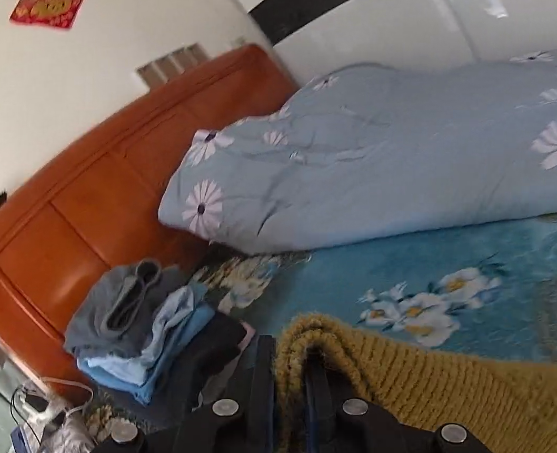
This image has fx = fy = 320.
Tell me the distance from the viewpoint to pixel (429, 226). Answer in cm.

Estimated at 51.4 cm.

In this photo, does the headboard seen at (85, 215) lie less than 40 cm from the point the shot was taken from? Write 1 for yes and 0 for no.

0

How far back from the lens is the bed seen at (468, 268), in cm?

It's about 39.0 cm away.

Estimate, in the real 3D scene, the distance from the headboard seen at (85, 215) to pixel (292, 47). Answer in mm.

Roughly 1510 mm in a straight line.

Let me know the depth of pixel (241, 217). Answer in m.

0.863 m from the camera.

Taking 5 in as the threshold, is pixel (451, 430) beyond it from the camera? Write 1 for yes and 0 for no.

0

